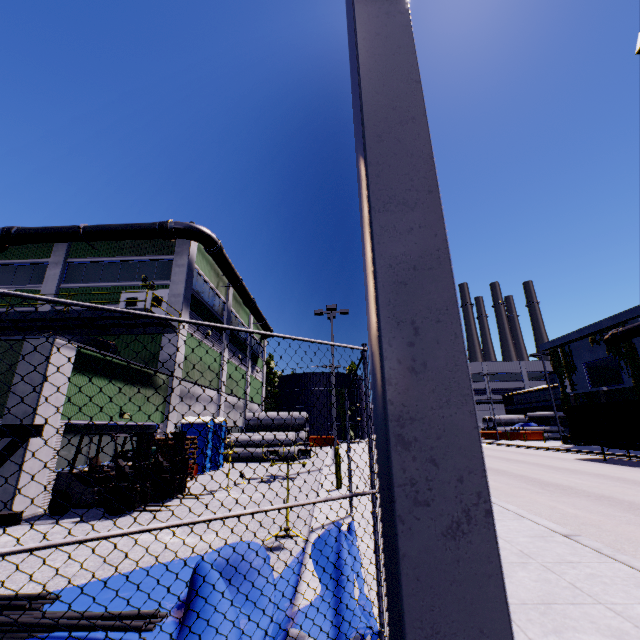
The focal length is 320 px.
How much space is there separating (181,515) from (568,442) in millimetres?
39158

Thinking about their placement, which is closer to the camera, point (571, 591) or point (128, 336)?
point (571, 591)

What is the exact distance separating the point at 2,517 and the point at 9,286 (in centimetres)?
1789

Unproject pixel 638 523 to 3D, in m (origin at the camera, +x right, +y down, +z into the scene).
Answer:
(7.81, 4.99, 7.85)

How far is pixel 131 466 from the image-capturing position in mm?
11453

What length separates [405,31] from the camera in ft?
3.18

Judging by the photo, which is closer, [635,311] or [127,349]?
[127,349]

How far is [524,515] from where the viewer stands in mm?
7645

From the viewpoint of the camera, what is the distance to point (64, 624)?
11.2 ft

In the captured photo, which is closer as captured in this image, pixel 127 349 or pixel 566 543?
pixel 566 543

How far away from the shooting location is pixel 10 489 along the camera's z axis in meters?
8.73

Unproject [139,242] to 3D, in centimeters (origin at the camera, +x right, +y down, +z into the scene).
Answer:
(-1171, -503, 2077)

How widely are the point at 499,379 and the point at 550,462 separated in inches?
2069

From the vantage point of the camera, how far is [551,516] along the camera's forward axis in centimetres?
858

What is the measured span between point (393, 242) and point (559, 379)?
138 ft

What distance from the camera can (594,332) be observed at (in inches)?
1150

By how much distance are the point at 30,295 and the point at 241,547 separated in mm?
4577

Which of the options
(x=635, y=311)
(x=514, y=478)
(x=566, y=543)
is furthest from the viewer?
(x=635, y=311)

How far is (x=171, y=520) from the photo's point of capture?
8406mm

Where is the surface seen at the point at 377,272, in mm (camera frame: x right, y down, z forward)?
(129, -106, 717)

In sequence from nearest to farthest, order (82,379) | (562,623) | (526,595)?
1. (562,623)
2. (526,595)
3. (82,379)

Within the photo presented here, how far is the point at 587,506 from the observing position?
31.3 ft

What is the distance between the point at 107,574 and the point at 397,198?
24.2 ft
